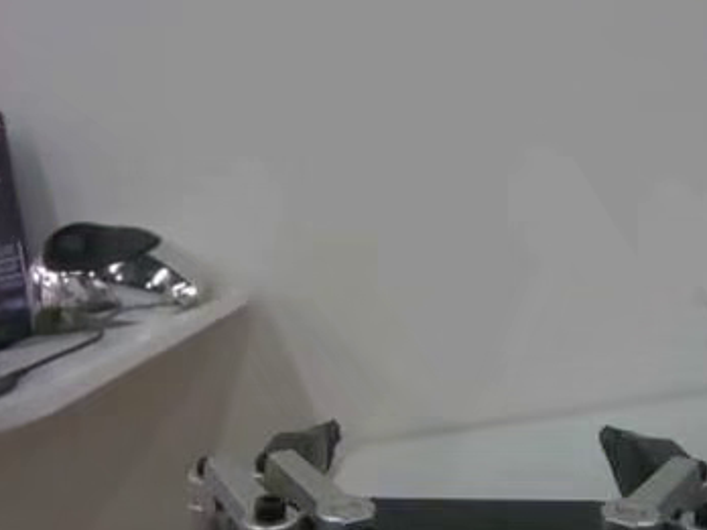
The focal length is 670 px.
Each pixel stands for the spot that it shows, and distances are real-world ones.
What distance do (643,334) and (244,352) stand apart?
0.45 metres

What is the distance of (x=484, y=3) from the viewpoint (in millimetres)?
662

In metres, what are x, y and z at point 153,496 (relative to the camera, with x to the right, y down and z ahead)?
(-0.247, 0.291, 0.876)

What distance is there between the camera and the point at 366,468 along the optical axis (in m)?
0.71

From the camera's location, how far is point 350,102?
71.9 cm

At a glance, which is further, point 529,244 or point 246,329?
point 246,329

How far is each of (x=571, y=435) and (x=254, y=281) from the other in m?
0.39

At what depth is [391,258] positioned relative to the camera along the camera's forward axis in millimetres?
731

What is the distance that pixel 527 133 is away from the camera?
2.187ft

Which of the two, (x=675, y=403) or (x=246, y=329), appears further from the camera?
(x=246, y=329)

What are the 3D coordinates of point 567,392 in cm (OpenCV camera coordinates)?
(23.1, 13.8, 69.3)

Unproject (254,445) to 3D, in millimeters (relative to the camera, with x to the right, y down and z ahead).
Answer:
(-114, 216, 819)

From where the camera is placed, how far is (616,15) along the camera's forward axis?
624 millimetres

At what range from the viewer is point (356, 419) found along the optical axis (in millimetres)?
774

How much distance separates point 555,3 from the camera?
640 millimetres

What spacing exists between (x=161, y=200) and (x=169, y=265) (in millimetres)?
114

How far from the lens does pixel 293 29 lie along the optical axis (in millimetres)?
728

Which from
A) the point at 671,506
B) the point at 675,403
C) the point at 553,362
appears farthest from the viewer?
the point at 553,362

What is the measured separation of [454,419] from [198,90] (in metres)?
0.46

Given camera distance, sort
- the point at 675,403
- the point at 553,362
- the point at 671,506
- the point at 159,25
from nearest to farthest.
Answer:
the point at 671,506
the point at 675,403
the point at 553,362
the point at 159,25

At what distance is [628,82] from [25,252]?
69.2cm

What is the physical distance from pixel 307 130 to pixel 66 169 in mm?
305

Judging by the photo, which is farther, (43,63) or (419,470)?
(43,63)
